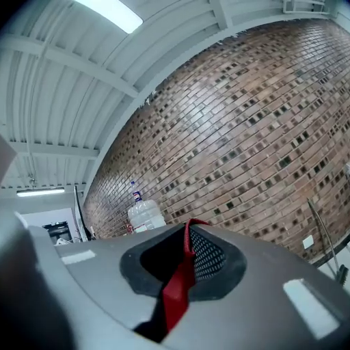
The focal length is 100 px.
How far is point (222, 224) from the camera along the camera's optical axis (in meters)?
0.692

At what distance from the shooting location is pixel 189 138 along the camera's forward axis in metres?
0.829

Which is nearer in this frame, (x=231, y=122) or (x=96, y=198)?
(x=231, y=122)

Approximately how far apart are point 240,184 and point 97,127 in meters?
2.281

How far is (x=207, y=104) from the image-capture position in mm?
735

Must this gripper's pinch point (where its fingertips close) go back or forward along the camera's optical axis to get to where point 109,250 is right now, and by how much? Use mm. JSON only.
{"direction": "back", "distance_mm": 51}

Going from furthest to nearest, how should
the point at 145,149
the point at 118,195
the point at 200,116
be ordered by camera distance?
the point at 118,195, the point at 145,149, the point at 200,116

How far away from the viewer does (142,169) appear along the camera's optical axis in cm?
114.5

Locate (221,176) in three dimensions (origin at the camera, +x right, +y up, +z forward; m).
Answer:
(0.336, -0.008, 0.698)

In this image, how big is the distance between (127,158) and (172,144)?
72.3 cm

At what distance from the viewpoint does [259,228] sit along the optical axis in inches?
21.54

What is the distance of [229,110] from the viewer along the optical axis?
64.3 cm

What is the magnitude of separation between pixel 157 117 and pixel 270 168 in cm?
111.9

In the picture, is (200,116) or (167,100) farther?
(167,100)

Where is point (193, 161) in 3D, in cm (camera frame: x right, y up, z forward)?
(14.4, 10.7, 81.7)

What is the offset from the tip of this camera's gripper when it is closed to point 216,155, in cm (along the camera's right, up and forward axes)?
(29.7, 19.6, 60.9)

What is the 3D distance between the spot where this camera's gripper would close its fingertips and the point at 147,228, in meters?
0.670

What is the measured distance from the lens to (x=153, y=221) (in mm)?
697

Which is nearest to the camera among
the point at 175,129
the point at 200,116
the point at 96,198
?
the point at 200,116

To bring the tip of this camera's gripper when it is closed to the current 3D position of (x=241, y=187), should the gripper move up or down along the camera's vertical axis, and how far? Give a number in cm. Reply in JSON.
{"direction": "down", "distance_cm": 3.9}

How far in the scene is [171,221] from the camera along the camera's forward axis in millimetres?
947

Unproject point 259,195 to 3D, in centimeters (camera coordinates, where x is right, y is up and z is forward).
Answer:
(56.3, -14.5, 55.8)

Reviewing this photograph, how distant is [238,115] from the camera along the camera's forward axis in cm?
61.3

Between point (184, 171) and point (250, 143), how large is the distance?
1.784 feet

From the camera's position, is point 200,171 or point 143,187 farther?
point 143,187

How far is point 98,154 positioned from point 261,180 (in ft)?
8.968

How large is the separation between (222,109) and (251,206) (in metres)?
0.767
